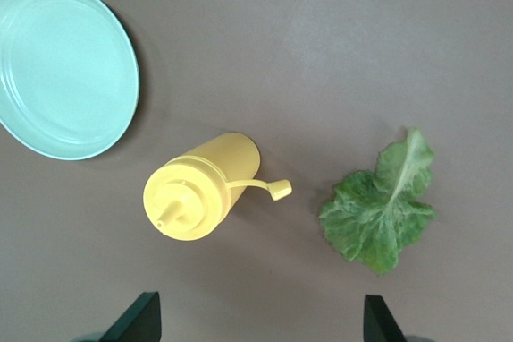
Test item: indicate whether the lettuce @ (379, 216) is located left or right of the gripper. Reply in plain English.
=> Right, that's it.
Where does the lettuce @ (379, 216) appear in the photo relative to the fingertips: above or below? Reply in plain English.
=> In the photo, the lettuce @ (379, 216) is above the fingertips.
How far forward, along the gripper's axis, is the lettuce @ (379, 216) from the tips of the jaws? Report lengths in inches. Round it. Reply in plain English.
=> 9in along the approach axis.
